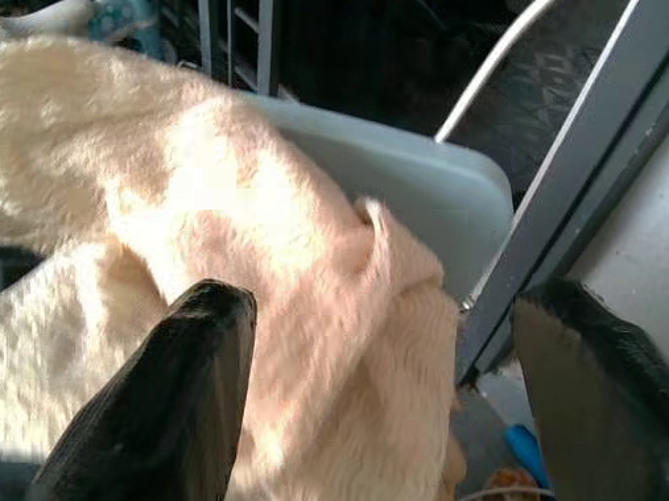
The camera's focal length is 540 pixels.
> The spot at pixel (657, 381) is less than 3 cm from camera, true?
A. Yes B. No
B
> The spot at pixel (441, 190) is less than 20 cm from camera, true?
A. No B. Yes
A
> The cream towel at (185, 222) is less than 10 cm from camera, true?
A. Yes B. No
B
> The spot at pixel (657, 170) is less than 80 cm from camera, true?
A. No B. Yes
B
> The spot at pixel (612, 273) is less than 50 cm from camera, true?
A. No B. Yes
A
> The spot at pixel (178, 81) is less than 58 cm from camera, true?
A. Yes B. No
A
